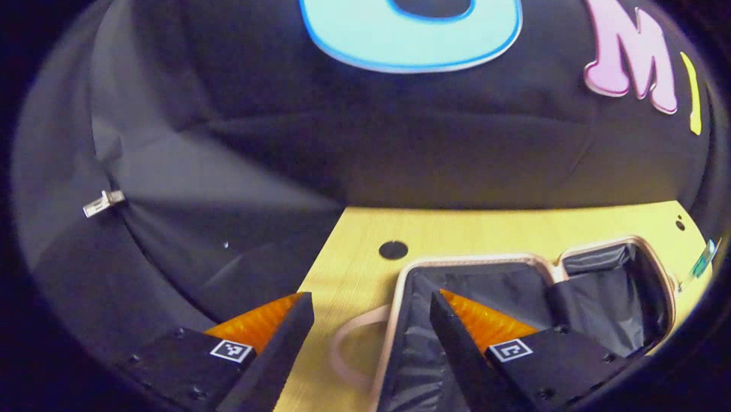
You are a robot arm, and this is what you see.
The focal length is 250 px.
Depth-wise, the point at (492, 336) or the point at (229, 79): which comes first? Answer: It's the point at (492, 336).
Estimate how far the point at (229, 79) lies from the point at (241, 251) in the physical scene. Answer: ~40.9 cm
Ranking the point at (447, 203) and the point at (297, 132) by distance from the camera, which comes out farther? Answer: The point at (447, 203), I'd say.
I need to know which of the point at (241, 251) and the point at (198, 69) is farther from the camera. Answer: That would be the point at (241, 251).
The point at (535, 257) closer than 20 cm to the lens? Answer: no
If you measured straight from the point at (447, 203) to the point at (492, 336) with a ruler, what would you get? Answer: The distance is about 43.5 cm.
